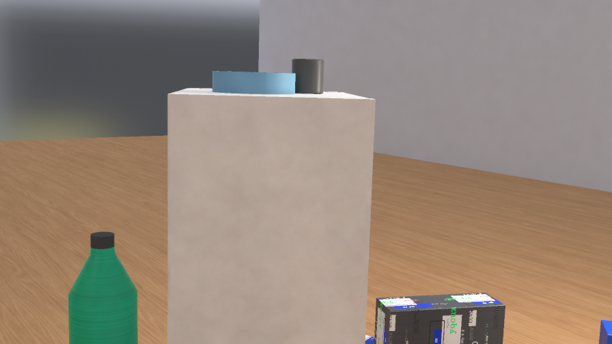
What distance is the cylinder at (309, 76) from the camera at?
The estimated depth of the cylinder at (309, 76) from the camera is 832mm.
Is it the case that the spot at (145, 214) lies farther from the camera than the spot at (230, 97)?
yep
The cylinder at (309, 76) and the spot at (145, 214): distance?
The 3D distance between the cylinder at (309, 76) and the spot at (145, 214) comes to 1804mm.
